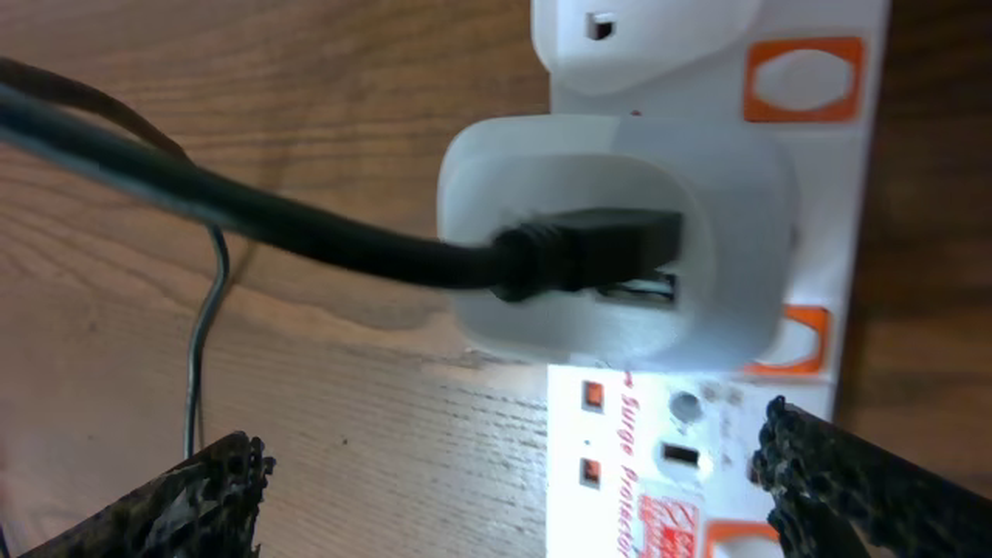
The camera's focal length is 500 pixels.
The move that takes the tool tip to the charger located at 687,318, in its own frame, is 3.3 cm to the right, 3.0 cm up and 0.1 cm forward.
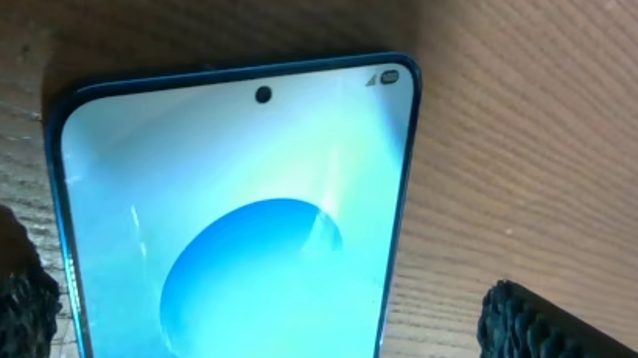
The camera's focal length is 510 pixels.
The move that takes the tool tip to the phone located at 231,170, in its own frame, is 0.5 cm to the left, 2.4 cm up and 1.1 cm forward.
